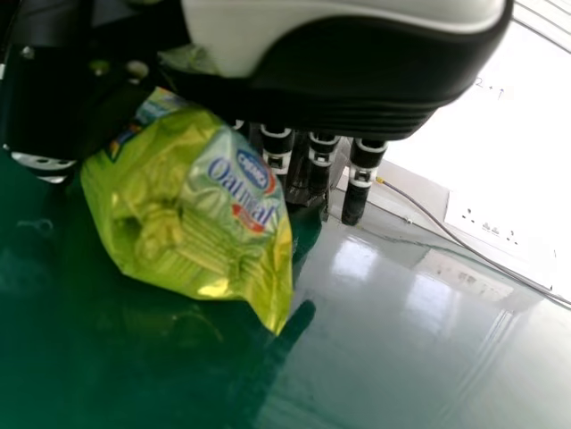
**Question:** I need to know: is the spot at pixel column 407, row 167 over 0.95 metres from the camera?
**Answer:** no

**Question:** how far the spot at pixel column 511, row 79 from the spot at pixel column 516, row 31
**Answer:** 0.123 metres

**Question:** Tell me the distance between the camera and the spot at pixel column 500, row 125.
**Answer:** 0.637 metres

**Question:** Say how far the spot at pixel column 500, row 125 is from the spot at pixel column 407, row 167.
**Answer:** 0.242 metres

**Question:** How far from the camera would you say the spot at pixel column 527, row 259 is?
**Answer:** 0.573 metres

